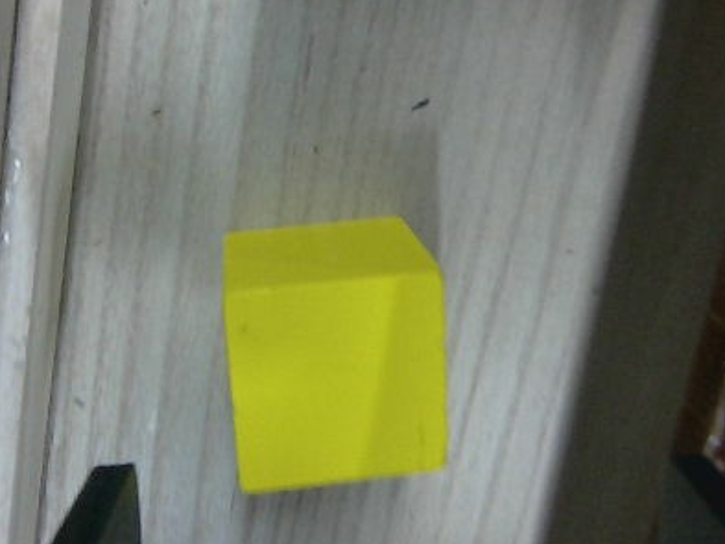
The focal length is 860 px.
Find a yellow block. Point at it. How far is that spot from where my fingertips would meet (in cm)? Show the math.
Where the fingertips would meet: pixel (394, 479), depth ≈ 16.0 cm
Yellow block: pixel (332, 307), depth ≈ 19.0 cm
Forward = object depth − fingertip depth = 19.0 − 16.0 = 3.0 cm
Right of the fingertips ≈ -1.1 cm
Down from the fingertips ≈ -2.8 cm
Distance = √(forward² + right² + down²) = √(3.0² + (-1.1)² + (-2.8)²) = 4.2 cm
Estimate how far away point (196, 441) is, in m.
0.245
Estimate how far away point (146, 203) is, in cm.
22.7
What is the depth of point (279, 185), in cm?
23.1
